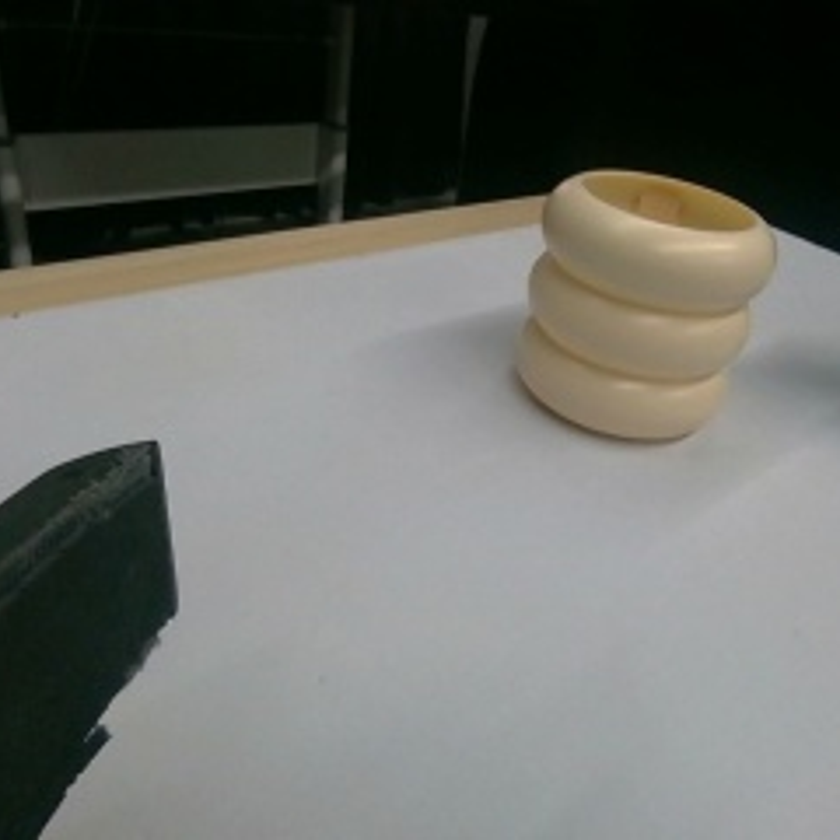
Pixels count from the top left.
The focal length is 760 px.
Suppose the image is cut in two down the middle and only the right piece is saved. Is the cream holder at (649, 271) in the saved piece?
yes

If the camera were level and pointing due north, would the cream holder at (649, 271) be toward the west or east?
east

